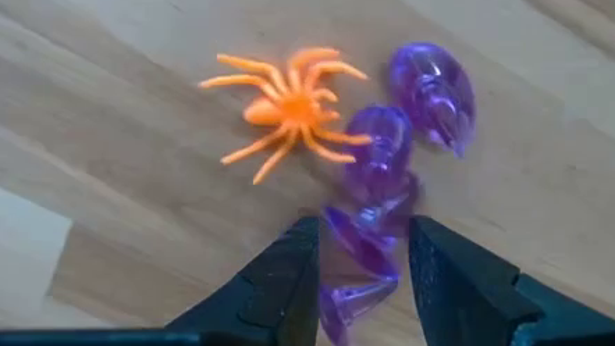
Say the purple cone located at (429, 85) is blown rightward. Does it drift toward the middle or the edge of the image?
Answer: the edge
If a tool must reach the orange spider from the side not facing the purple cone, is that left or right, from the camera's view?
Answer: left
